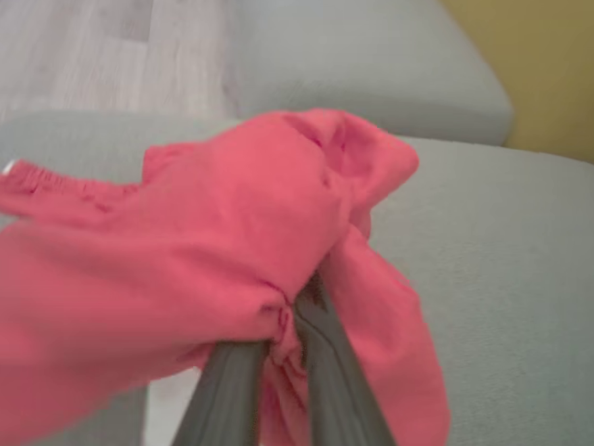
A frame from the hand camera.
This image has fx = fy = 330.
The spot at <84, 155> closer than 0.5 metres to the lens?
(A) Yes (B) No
(A) Yes
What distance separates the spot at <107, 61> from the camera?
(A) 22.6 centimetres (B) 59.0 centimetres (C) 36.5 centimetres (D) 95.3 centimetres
(D) 95.3 centimetres
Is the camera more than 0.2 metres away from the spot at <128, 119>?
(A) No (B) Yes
(B) Yes
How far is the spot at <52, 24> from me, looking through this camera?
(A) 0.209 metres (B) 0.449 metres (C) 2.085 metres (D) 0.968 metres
(D) 0.968 metres
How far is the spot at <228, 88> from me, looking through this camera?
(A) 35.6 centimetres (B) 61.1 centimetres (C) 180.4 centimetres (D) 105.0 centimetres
(D) 105.0 centimetres
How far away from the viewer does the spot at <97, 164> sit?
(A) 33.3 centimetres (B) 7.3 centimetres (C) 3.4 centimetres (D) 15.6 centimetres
(A) 33.3 centimetres
